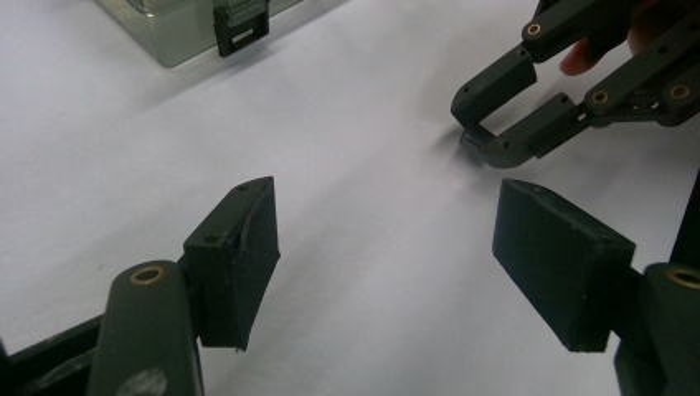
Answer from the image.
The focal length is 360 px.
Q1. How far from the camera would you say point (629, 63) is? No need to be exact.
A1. Its depth is about 13 centimetres.

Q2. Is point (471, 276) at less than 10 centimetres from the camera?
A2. No.

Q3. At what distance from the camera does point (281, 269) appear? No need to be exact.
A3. Approximately 14 centimetres.

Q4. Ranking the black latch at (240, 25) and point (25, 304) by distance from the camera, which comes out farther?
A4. The more distant is the black latch at (240, 25).

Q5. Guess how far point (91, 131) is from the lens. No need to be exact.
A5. Roughly 14 centimetres from the viewpoint.

